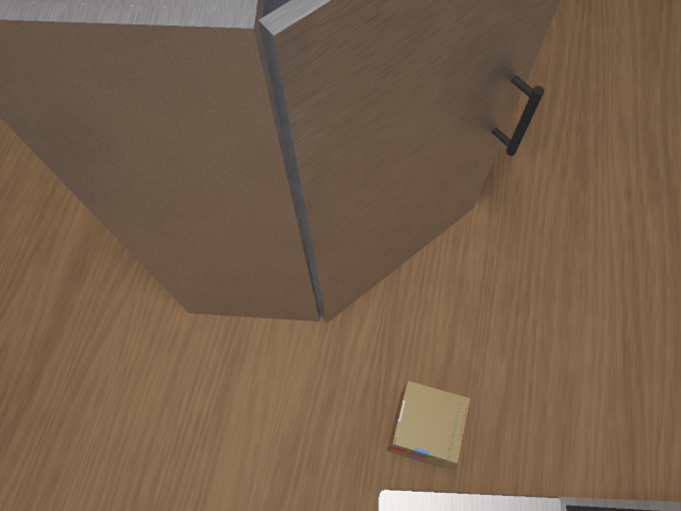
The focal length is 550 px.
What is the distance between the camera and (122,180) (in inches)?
17.71

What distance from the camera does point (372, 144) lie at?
0.459 m

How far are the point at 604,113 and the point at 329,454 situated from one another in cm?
69.8

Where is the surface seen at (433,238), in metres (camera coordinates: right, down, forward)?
(0.140, -0.025, 0.832)

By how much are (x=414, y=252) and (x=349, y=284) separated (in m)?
0.145

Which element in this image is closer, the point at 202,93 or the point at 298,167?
the point at 202,93

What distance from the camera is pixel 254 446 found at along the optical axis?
0.730 metres

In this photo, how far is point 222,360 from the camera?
776mm

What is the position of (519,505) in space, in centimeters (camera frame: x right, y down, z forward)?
(22.1, 30.8, 68.4)

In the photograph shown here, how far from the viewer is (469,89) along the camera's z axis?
507 millimetres

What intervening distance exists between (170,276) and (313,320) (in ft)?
0.728

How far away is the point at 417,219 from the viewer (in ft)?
2.307

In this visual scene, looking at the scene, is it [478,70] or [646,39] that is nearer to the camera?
[478,70]

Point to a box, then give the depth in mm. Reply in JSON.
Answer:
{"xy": [429, 425], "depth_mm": 614}

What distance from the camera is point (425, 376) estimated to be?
2.492 feet

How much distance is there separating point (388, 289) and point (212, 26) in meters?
0.564

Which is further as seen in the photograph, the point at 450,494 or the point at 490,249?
the point at 490,249

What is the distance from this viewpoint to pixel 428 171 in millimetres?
597
